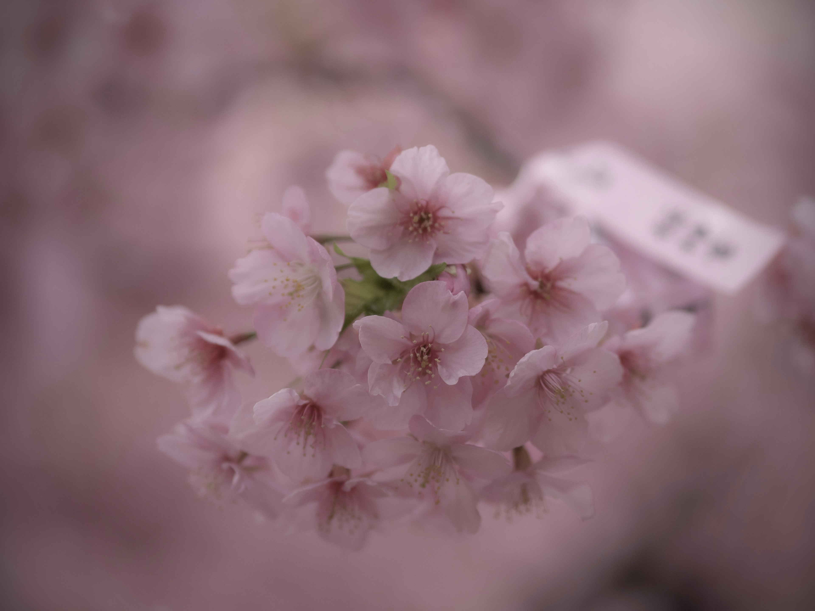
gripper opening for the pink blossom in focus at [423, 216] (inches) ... 1.2
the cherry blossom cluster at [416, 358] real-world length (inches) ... 4.9
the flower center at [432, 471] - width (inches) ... 0.4
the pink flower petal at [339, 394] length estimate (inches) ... 0.7
